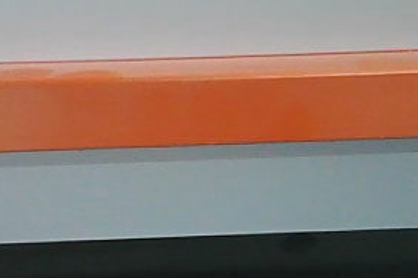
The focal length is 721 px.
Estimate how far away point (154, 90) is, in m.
0.207
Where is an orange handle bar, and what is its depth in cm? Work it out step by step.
Position in the image: (215, 104)
Opposite edges: (212, 59), (215, 144)
Size in the image = sqrt((215 - 212)^2 + (144 - 59)^2) = 85 px
Actual size: about 2.7 cm
Depth = focal length * actual size / size in the image = 721 * 2.7 / 85 = 22.9 cm
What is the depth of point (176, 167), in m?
0.230
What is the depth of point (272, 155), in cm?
22.9
